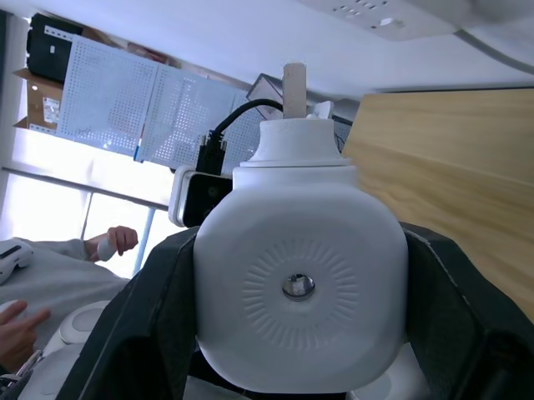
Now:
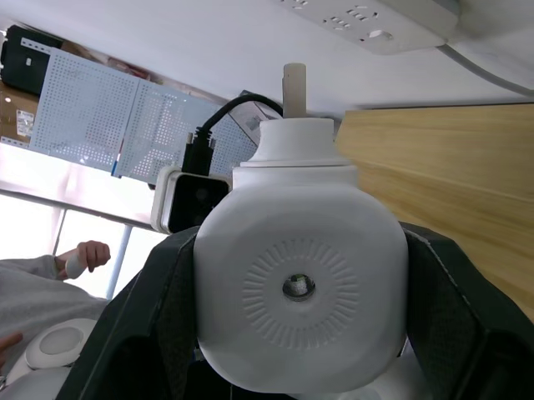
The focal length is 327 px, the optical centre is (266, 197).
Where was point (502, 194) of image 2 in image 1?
[519, 182]
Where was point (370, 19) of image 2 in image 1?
[379, 7]
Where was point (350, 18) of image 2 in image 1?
[359, 7]
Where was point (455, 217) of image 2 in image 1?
[470, 205]
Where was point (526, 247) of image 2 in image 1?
out of view
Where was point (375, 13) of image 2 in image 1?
[384, 2]
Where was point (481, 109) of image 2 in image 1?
[501, 93]
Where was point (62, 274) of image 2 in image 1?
[94, 257]
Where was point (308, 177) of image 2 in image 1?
moved
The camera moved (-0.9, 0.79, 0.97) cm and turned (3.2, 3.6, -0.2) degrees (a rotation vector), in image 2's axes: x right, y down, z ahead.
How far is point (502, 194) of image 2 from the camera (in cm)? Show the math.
In image 1: (519, 182)
Lens distortion: small
With the camera's turn undone = (519, 182) rotated by (-3.2, -3.6, 0.2) degrees = (487, 201)
Shift in x = 487 − 502 = -15 px
Pixels from centre = 487 − 266 = 221 px
Depth = (focal length × move right − pixels from centre × move ahead) ÷ shift = (327 × (-0.9) − 221 × 0.97) ÷ (-15) = (-294.3 − 214.37) ÷ (-15) = -508.67 ÷ (-15) = 33.9 cm
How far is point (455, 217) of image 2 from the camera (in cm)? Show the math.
In image 1: (470, 205)
Lens distortion: small
With the camera's turn undone = (470, 205) rotated by (-3.2, -3.6, 0.2) degrees = (443, 223)
Shift in x = 443 − 455 = -12 px
Pixels from centre = 443 − 266 = 177 px
Depth = (focal length × move right − pixels from centre × move ahead) ÷ shift = (327 × (-0.9) − 177 × 0.97) ÷ (-12) = (-294.3 − 171.69) ÷ (-12) = -465.99 ÷ (-12) = 38.8 cm
